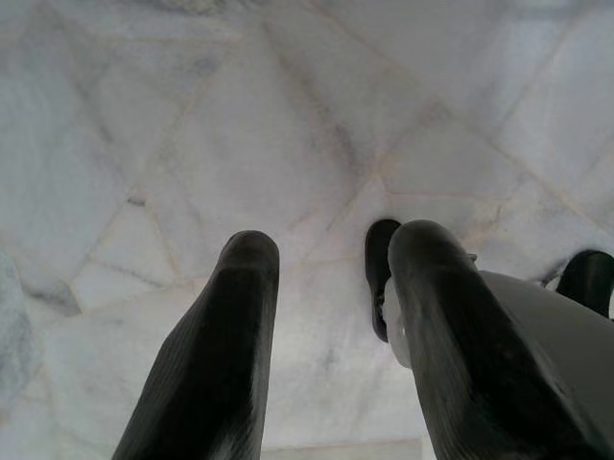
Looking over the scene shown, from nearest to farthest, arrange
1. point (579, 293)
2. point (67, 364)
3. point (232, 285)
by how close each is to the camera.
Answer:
point (232, 285), point (579, 293), point (67, 364)

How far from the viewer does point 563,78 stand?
0.580 m

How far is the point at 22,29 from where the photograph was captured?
64.5 centimetres

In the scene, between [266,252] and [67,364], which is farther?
[67,364]

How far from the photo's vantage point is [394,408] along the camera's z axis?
65.3 centimetres

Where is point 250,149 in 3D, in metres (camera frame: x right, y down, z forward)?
(-0.096, -0.127, 0.635)

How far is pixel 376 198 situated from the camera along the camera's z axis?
620 mm

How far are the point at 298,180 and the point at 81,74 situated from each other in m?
0.407

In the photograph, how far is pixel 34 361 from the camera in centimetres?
72.7

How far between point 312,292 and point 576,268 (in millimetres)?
418

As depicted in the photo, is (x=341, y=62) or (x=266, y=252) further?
(x=341, y=62)

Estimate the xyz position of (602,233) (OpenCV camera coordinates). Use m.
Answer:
(0.456, 0.010, 0.594)

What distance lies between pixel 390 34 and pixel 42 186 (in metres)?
0.650

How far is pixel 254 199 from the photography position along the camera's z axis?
25.34 inches

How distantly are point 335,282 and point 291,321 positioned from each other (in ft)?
0.337

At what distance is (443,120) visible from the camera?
60.0cm

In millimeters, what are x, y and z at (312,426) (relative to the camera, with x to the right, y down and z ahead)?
(5, 351, 673)

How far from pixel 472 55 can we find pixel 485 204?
0.758ft

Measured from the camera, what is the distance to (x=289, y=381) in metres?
0.669

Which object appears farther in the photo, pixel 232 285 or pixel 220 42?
pixel 220 42

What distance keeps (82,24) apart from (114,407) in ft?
2.229

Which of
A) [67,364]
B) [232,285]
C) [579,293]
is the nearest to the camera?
[232,285]

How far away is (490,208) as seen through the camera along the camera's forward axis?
0.607 metres
